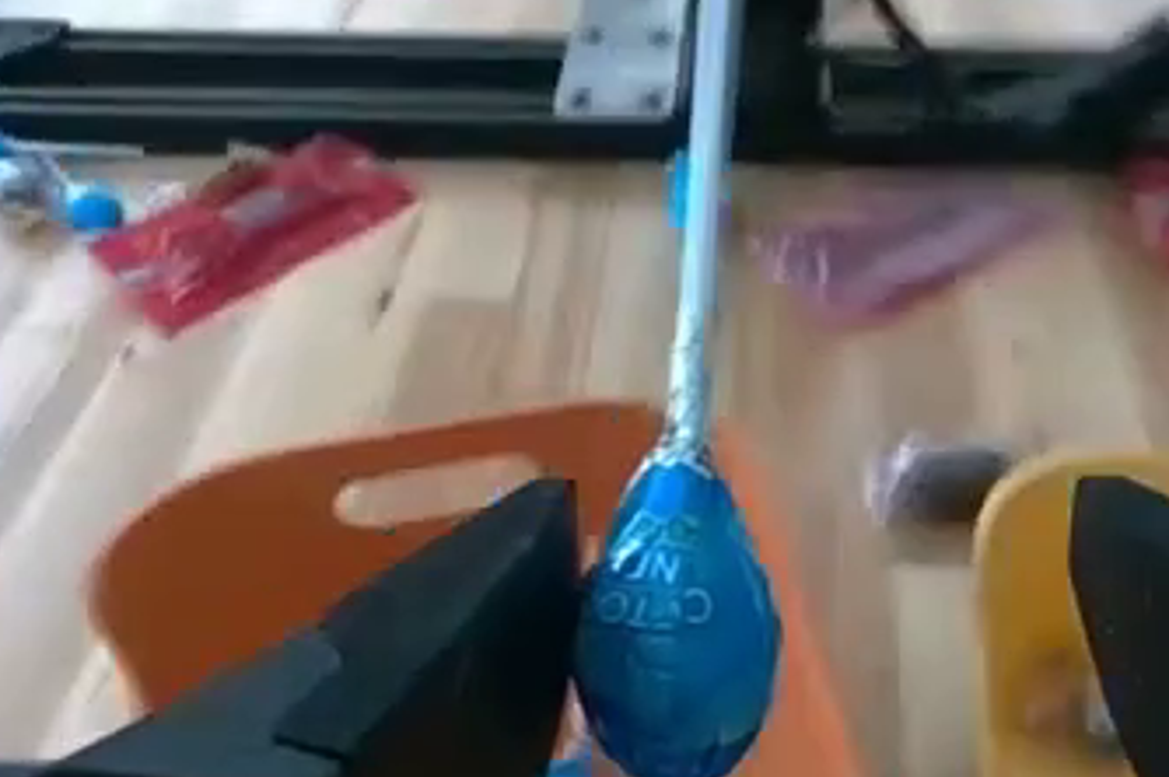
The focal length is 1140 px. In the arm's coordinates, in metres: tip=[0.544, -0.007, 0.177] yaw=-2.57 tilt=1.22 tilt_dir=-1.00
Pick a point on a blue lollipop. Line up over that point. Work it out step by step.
Blue lollipop: at (666, 614)
Going straight down, the gripper lands: below the image
Gap right in the image ≈ -0.017 m
Gap up in the image ≈ -0.013 m (measured in the arm's xy plane; from this camera angle, the point appears above the landing spot)
Image right, in the arm's axes = (cos(yaw), sin(yaw)) = (cos(-2.57), sin(-2.57)) = (-0.841, -0.541)
Image up, in the arm's axes = (-sin(yaw), cos(yaw)) = (0.541, -0.841)
Move = gap right × image right + gap up × image up = -0.017 × (-0.841, -0.541) + (-0.013) × (0.541, -0.841) = (0.007, 0.020) m
Target = tip + move = (0.544, -0.007) + (0.007, 0.020) = (0.551, 0.013) m
Distance to move = √(0.007² + 0.020²) = 0.021 m
Lined up already (within 0.02 m)? 0.021 ≥ 0.02, so no
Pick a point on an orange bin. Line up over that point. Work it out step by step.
Orange bin: at (278, 568)
Going straight down, the gripper lands: below the image
Gap right in the image ≈ -0.122 m
Gap up in the image ≈ 0.097 m
Image right, in the arm's axes = (cos(yaw), sin(yaw)) = (cos(-2.57), sin(-2.57)) = (-0.841, -0.541)
Image up, in the arm's axes = (-sin(yaw), cos(yaw)) = (0.541, -0.841)
Move = gap right × image right + gap up × image up = -0.122 × (-0.841, -0.541) + 0.097 × (0.541, -0.841) = (0.155, -0.016) m
Target = tip + move = (0.544, -0.007) + (0.155, -0.016) = (0.699, -0.023) m
Distance to move = √(0.155² + (-0.016)²) = 0.156 m
Lined up already (within 0.02 m)? 0.156 ≥ 0.02, so no
